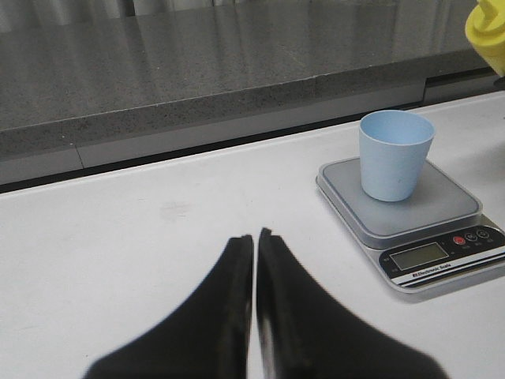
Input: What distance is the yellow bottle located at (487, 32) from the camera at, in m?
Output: Looks like 0.391 metres.
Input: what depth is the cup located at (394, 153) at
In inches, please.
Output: I'd estimate 15.2 inches.
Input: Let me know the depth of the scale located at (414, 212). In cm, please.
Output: Roughly 42.2 centimetres.
